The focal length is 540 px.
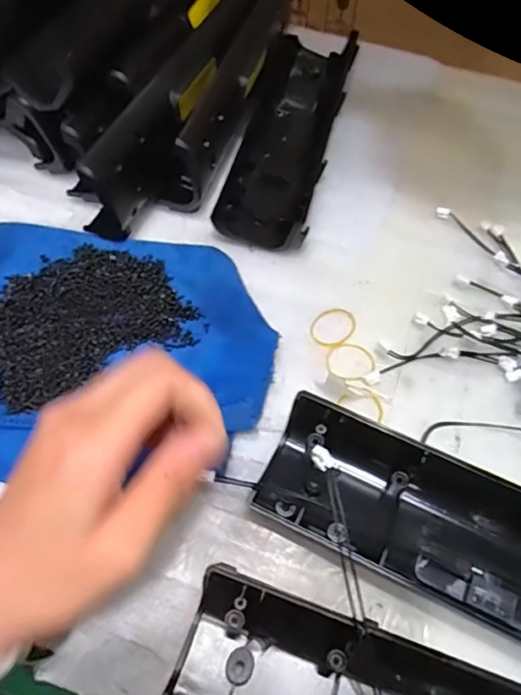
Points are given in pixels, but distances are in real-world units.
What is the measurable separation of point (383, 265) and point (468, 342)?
0.272 ft

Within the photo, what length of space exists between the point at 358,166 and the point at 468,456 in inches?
9.78

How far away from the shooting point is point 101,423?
0.197 meters

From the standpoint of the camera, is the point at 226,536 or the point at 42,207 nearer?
the point at 226,536

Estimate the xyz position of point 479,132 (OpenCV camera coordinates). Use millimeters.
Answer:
(194, -191, 477)

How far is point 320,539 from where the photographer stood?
10.70 inches

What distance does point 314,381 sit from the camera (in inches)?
13.45

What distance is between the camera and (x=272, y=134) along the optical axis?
0.448 m

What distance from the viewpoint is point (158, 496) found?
0.209 m

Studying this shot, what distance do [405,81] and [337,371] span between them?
1.063 ft

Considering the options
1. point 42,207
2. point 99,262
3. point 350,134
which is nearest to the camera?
point 99,262

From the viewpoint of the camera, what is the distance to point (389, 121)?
0.476m

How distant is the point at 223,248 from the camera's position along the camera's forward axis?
0.389 meters

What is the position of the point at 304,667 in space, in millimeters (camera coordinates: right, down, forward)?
(21, 157, 263)

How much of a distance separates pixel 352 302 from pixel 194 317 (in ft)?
0.359

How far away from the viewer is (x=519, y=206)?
0.427 metres

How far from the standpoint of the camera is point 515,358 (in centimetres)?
34.5

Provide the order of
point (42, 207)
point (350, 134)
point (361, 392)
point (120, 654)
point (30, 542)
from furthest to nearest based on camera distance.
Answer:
point (350, 134)
point (42, 207)
point (361, 392)
point (120, 654)
point (30, 542)

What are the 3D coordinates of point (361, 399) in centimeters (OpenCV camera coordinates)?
(6.3, 3.3, 33.7)

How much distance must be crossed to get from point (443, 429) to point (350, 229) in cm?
16.7

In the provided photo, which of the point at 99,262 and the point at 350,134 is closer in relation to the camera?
the point at 99,262

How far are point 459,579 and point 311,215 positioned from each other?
0.866 feet

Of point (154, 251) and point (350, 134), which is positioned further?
point (350, 134)
